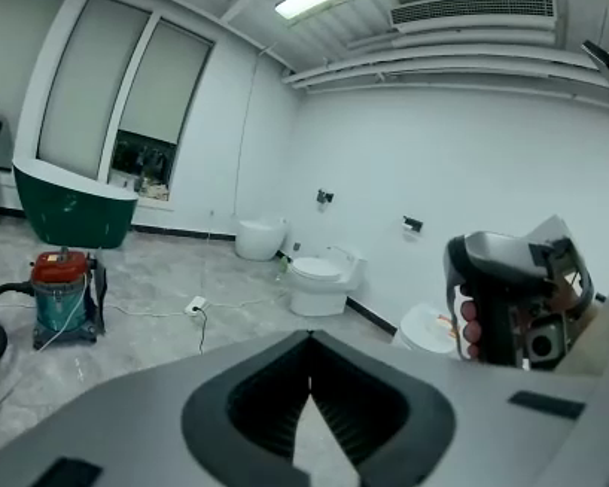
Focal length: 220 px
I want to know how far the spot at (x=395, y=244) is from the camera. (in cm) 209.5 cm
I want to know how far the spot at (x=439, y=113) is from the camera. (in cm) 177.2 cm
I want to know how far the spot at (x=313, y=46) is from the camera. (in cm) 228.8 cm
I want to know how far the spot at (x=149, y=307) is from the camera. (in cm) 136.0 cm
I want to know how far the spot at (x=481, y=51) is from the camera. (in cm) 108.6 cm
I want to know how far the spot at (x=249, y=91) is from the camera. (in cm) 260.9 cm
